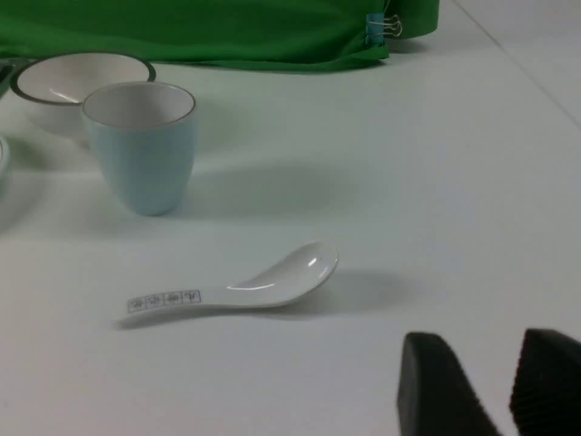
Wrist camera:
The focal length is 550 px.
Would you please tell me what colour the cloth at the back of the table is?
The cloth is green.
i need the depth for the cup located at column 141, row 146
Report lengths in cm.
33.8
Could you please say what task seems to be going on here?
Handling tableware, perhaps picking something up
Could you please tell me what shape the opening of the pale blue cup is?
Round, like a circle
